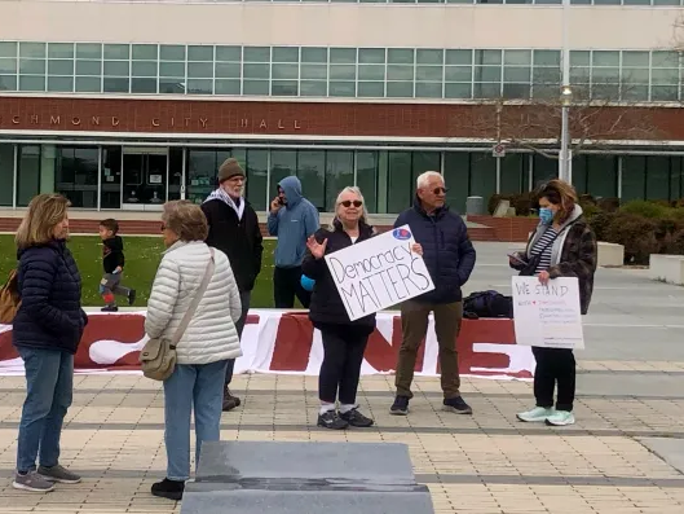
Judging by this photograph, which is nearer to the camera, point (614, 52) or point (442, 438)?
point (442, 438)

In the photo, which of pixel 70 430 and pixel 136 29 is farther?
pixel 136 29

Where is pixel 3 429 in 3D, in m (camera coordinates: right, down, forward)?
(-2.67, 1.35, 8.05)

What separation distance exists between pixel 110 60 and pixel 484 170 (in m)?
17.8

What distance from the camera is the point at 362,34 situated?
46.3 meters

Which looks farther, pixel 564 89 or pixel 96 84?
pixel 96 84

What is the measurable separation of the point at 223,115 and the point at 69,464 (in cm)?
3989

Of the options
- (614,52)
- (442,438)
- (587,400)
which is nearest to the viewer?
(442,438)

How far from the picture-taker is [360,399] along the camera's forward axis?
31.0 feet

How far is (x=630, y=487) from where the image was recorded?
662 cm

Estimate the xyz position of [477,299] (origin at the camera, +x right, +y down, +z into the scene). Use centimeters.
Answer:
(150, 47, 1139)

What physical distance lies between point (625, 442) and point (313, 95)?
3943 centimetres

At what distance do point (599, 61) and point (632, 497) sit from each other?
138ft

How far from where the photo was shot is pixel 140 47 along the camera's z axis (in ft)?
152

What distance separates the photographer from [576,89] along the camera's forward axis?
4051cm

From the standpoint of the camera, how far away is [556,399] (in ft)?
28.1

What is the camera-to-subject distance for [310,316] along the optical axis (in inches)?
316

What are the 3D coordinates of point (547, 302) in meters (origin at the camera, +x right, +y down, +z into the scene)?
(1.65, 0.36, 8.25)

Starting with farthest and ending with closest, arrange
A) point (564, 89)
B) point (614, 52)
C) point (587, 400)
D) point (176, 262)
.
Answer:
point (614, 52)
point (564, 89)
point (587, 400)
point (176, 262)

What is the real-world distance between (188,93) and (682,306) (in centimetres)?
3193

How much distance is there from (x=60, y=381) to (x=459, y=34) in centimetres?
4202

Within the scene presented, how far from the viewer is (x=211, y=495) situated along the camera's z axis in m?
2.83

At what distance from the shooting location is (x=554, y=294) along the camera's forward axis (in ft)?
27.3
